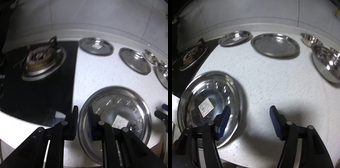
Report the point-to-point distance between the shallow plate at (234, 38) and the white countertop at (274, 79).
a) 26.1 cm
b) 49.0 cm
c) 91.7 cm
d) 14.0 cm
a
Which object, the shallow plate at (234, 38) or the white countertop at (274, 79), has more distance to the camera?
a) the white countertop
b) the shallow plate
b
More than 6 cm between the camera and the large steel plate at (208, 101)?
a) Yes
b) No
a
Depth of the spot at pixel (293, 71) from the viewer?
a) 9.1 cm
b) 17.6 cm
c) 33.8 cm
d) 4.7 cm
b
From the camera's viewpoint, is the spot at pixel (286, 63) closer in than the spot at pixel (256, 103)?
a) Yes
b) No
b
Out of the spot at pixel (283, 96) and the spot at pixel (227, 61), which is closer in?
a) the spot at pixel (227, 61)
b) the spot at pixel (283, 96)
b
